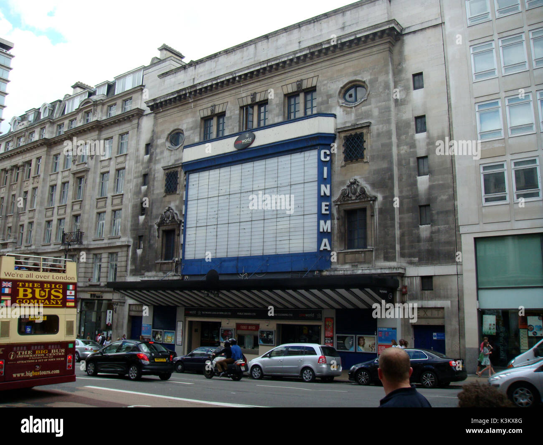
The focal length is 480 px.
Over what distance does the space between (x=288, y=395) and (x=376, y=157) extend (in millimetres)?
16123

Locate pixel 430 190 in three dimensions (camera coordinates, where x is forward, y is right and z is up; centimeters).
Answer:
(2475, 820, 164)

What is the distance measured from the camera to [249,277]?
97.9 feet

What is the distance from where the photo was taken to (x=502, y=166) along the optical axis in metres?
22.8

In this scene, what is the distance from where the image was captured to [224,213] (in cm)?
3206

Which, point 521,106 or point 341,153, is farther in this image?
point 341,153

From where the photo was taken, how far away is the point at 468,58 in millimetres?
24750

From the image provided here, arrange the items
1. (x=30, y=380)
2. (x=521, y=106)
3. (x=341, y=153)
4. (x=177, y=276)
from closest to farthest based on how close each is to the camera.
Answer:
1. (x=30, y=380)
2. (x=521, y=106)
3. (x=341, y=153)
4. (x=177, y=276)

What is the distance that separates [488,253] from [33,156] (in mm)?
45259

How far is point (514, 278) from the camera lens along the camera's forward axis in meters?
21.9

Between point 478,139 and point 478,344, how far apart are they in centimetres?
987

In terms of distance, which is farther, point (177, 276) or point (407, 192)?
point (177, 276)

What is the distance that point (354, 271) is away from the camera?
25750 mm

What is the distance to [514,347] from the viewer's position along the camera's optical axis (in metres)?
21.6

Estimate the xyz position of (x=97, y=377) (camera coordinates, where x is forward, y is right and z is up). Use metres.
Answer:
(18.31, -6.62, -5.91)

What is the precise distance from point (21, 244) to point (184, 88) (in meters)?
25.4

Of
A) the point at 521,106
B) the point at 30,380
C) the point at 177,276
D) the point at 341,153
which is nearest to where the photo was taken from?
the point at 30,380

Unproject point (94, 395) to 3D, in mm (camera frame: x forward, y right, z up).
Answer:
(12852, -4736, -4619)

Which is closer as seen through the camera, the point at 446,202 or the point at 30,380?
the point at 30,380

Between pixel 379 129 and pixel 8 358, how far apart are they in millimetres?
21107

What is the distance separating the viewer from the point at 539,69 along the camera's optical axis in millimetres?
22609

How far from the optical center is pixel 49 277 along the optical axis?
13062mm

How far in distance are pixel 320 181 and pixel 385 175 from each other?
3816 millimetres
